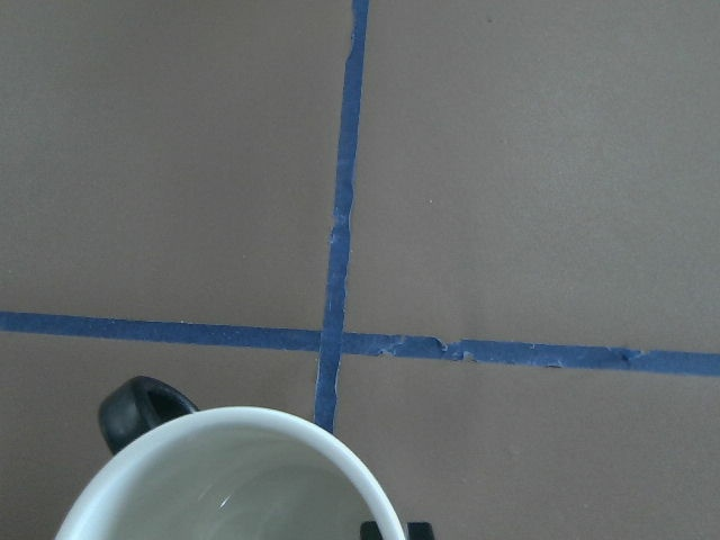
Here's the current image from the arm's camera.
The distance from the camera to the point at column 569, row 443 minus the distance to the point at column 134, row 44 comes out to -3.7 inches.
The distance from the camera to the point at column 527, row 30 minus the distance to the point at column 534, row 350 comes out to 2.2 inches.
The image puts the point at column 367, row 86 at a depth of 11.0 inches.
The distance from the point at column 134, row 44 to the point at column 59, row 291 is 6.0 inches.
